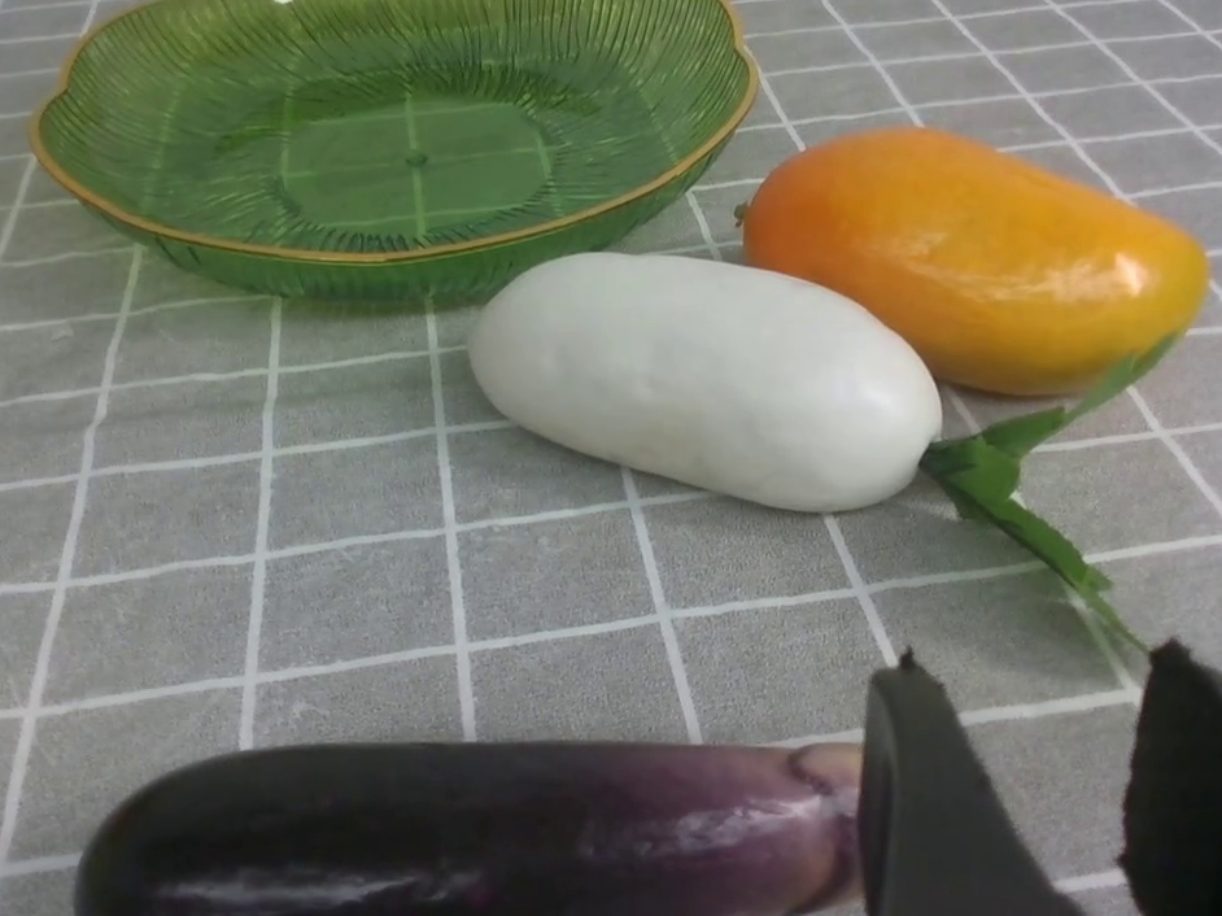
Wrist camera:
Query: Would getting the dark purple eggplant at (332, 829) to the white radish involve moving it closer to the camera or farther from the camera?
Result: farther
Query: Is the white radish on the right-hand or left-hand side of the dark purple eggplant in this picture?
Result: right
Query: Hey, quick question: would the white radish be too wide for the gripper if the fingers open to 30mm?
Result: yes
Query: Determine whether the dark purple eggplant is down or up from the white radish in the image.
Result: down
